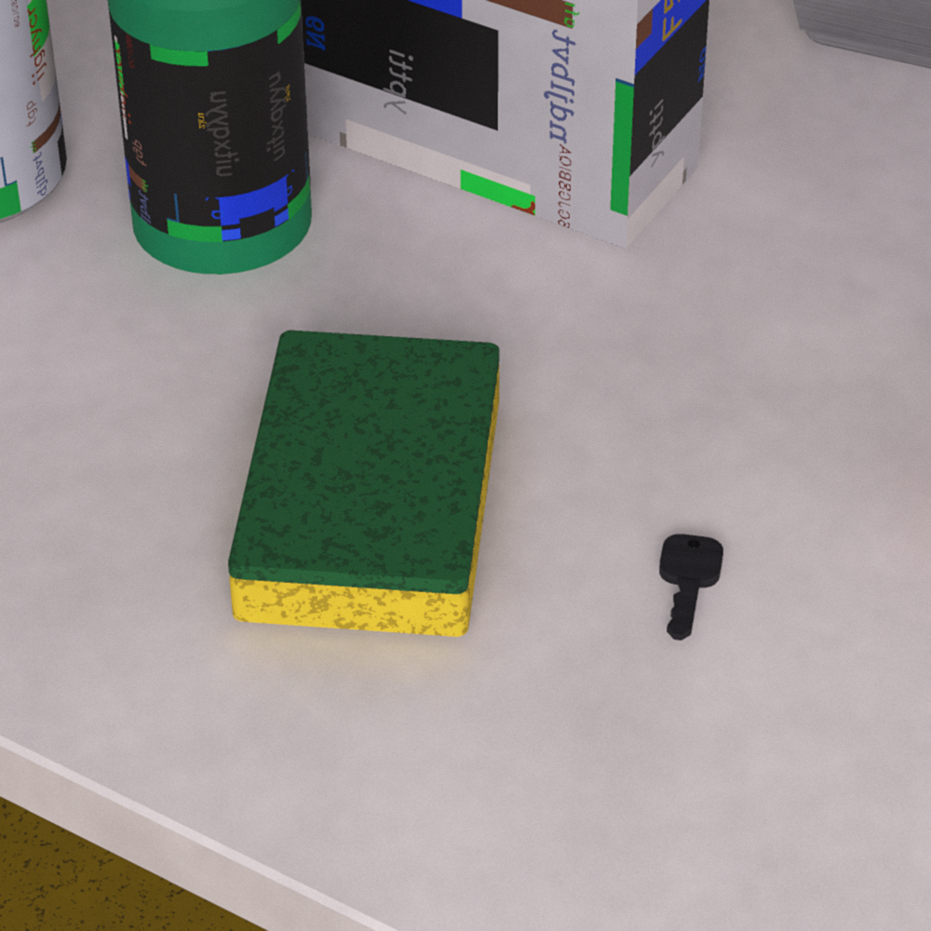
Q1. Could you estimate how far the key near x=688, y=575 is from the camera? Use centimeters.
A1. Approx. 86.5 centimeters.

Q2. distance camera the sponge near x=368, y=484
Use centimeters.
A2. Approx. 86.4 centimeters.

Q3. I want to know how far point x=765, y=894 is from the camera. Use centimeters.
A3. Approx. 77.7 centimeters.

